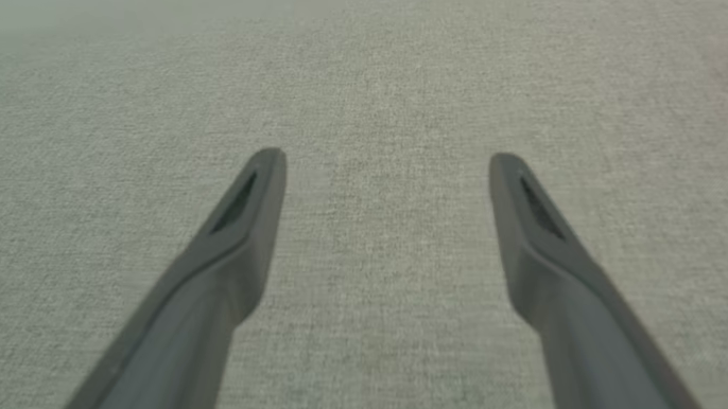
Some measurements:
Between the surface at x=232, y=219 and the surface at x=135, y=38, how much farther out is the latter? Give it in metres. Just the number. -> 0.278
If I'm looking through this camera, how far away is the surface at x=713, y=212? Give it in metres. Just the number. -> 0.174
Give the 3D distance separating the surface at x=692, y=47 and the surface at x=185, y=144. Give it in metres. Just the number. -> 0.255
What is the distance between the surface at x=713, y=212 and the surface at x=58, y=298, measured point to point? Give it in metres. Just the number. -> 0.235
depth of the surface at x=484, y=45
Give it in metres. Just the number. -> 0.276
